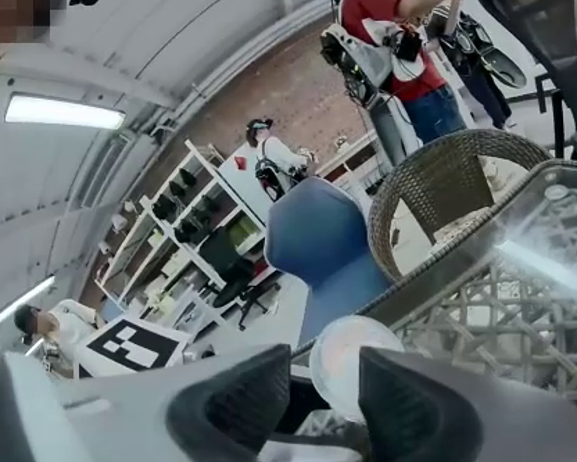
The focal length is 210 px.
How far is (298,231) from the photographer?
0.877m

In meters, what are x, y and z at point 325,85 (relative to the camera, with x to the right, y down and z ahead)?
(0.451, -2.067, 2.606)

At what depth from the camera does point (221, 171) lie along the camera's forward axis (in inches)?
96.64

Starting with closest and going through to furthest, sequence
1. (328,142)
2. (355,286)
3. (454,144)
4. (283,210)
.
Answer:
(454,144) < (355,286) < (283,210) < (328,142)

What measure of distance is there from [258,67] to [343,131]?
153.1 cm

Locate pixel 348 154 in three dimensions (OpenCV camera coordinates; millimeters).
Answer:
(696, -919, 2345)

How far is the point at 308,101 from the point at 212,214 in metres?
2.002

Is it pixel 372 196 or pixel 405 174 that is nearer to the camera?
pixel 405 174

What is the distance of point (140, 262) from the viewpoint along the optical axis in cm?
348.4

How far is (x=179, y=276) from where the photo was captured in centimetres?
297.0

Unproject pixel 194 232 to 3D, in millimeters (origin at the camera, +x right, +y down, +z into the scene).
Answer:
(-1194, 12, 2624)

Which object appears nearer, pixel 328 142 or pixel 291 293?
pixel 291 293

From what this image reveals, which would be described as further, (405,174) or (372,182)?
(372,182)

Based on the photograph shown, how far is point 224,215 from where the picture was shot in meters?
2.777

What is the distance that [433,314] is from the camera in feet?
0.619

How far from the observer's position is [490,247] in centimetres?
18.1

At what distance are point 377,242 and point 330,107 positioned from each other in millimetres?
2781

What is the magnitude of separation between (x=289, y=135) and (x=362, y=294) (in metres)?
2.714

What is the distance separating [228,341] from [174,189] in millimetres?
1889

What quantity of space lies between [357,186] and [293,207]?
68.02 inches

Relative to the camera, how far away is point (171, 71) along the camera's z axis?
2.184 m

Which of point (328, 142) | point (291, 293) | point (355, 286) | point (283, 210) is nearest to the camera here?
point (355, 286)

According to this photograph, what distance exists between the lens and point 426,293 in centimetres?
21.1
